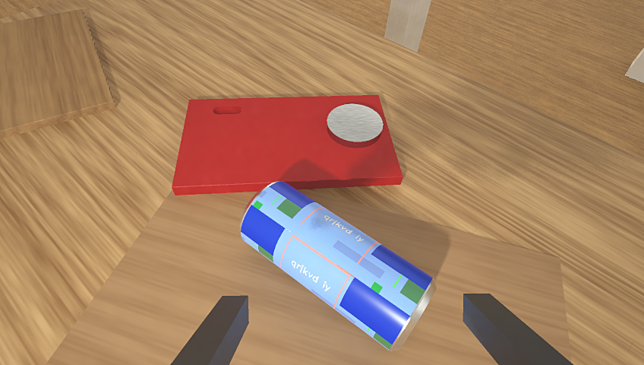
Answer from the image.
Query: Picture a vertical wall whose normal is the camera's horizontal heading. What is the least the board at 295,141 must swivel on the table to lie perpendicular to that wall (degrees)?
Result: 81°
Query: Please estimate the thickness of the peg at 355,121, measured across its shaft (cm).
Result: 5.4 cm
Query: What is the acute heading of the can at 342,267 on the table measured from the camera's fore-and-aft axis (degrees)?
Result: 56°
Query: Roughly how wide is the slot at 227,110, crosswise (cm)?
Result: 1.2 cm
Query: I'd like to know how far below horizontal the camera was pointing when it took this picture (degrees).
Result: 51°
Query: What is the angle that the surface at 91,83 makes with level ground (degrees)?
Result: 0°
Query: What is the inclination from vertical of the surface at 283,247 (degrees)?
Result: 37°
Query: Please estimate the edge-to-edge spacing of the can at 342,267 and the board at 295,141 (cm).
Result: 2.3 cm
